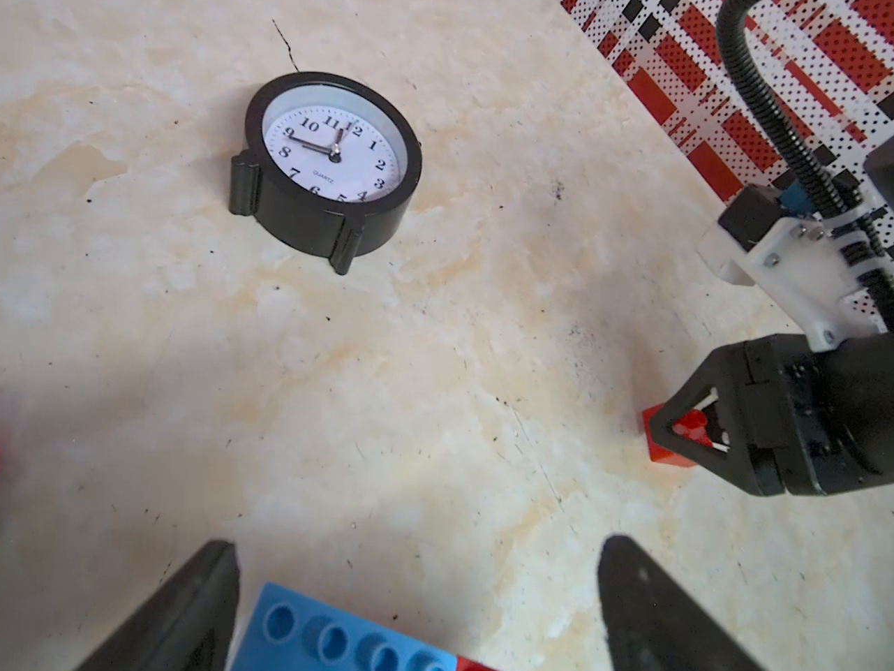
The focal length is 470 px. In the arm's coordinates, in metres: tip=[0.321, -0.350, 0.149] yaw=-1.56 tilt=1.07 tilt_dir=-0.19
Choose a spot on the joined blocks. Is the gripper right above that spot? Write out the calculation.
Joined blocks: at (341, 651)
Going straight down, the gripper lands at: (306, 592)
Offset right in the picture ≈ 0.000 m
Offset up in the picture ≈ -0.016 m
Picture right, in the arm's axes = (cos(yaw), sin(yaw)) = (cos(-1.56), sin(-1.56)) = (0.011, -1.000)
Picture up, in the arm's axes = (-sin(yaw), cos(yaw)) = (1.000, 0.011)
Move = offset right × picture right + offset up × picture up = 0.000 × (0.011, -1.000) + (-0.016) × (1.000, 0.011) = (-0.016, 0.000) m
Target = tip + move = (0.321, -0.350) + (-0.016, 0.000) = (0.305, -0.350) m
Length of the move = √((-0.016)² + 0.000²) = 0.016 m
Lined up (within 0.02 m)? 0.016 < 0.02, so yes
